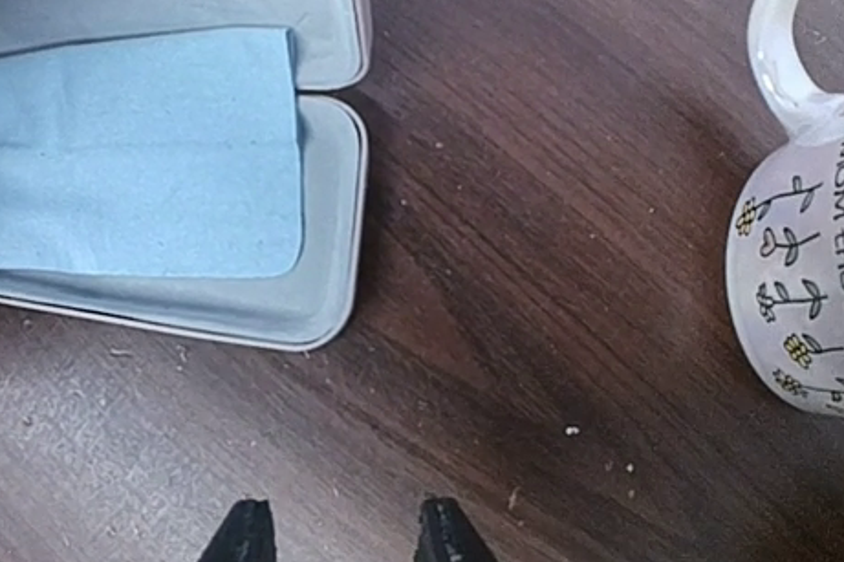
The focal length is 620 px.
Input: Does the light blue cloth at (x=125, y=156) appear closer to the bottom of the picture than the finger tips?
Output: No.
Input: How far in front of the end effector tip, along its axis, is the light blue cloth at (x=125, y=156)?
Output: The light blue cloth at (x=125, y=156): 10.1 cm.
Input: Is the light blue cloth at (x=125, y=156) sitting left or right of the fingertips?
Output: Left for the light blue cloth at (x=125, y=156).
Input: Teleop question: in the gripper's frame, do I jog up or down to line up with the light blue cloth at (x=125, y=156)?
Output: The gripper should go up.
